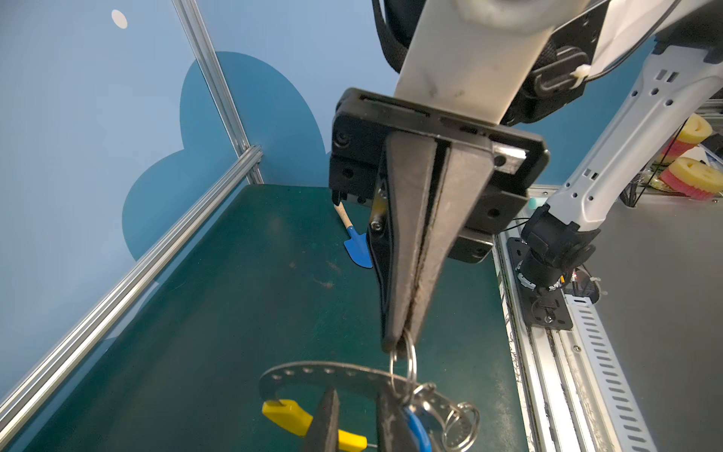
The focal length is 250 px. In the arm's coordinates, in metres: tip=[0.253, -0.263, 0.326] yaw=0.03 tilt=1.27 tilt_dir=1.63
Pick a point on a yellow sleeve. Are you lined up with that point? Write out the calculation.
Yellow sleeve: pixel (297, 420)
Spot straight below the gripper: (357, 385)
Error right in the image ≈ -0.027 m
Error up in the image ≈ -0.006 m
Image right, in the arm's axes = (cos(yaw), sin(yaw)) = (cos(0.03), sin(0.03)) = (1.000, 0.030)
Image up, in the arm's axes = (-sin(yaw), cos(yaw)) = (-0.030, 1.000)
Move = error right * image right + error up * image up = -0.027 * (1.000, 0.030) + (-0.006) * (-0.030, 1.000) = (-0.027, -0.007) m
Goal = tip + move = (0.253, -0.263) + (-0.027, -0.007) = (0.226, -0.270) m
Distance to move = sqrt((-0.027)^2 + (-0.007)^2) = 0.028 m
Lined up (within 0.02 m)? 0.028 >= 0.02, so no
